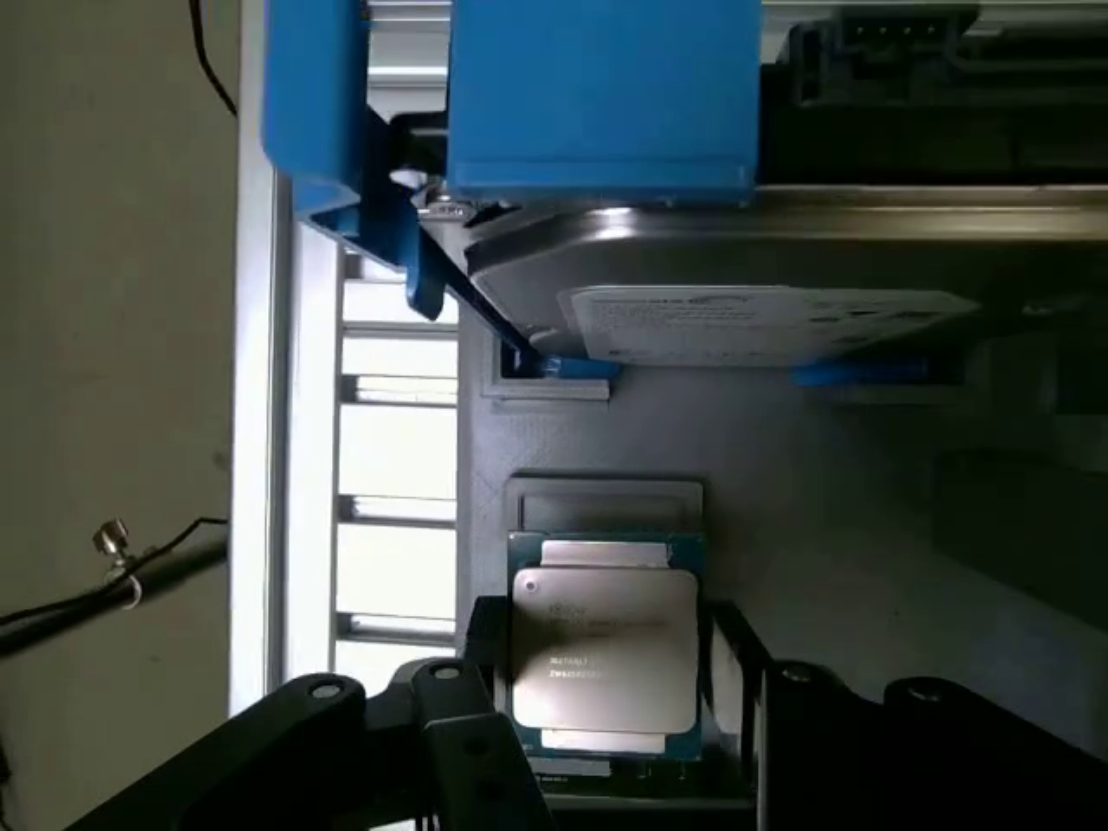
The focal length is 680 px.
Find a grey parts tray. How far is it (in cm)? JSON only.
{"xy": [864, 520], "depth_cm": 20.3}
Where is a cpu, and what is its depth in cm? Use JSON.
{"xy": [606, 644], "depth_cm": 14.3}
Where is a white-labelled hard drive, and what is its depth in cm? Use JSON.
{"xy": [760, 295], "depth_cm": 9.2}
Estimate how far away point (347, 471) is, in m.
0.225
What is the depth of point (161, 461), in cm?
111.0
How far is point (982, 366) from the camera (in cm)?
16.4
